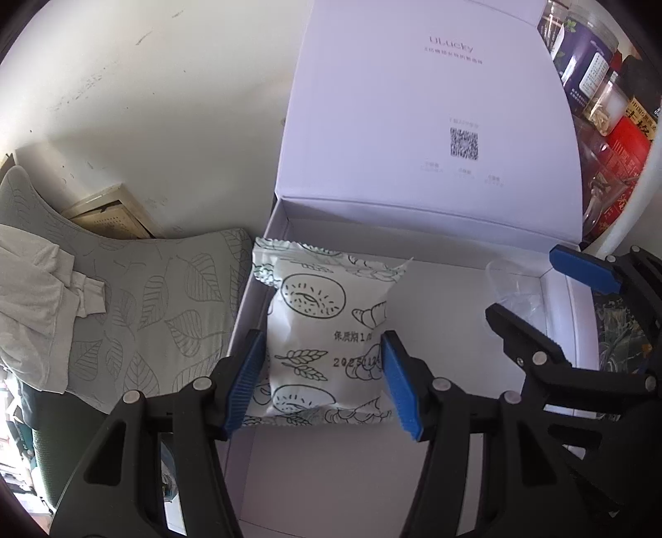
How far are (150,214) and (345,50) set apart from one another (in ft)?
2.081

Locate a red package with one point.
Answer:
[629,153]

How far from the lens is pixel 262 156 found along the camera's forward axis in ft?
1.395

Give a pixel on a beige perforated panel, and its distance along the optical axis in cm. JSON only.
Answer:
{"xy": [112, 213], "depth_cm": 50.0}

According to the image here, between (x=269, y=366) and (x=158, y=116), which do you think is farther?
(x=158, y=116)

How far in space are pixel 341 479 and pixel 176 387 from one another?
1.461 feet

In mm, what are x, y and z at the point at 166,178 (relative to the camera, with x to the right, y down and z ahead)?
(-340, -188, 454)

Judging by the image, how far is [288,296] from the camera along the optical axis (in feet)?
0.308

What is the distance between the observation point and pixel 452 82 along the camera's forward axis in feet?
0.393

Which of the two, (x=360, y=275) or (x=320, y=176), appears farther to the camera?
(x=320, y=176)

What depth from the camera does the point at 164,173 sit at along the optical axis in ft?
1.437

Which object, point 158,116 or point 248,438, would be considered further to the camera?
point 158,116

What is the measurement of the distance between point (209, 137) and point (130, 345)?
1.560 feet

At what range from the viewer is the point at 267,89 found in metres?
0.307

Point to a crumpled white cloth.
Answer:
(37, 290)

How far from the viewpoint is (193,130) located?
1.178ft

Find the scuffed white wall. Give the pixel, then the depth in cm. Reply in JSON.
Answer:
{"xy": [166, 104], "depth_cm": 30.0}

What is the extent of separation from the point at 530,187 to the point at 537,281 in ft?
0.295

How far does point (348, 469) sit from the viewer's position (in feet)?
0.395

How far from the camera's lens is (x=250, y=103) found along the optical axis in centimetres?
32.7

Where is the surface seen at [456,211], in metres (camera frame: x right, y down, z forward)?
(0.077, -0.031, 0.131)
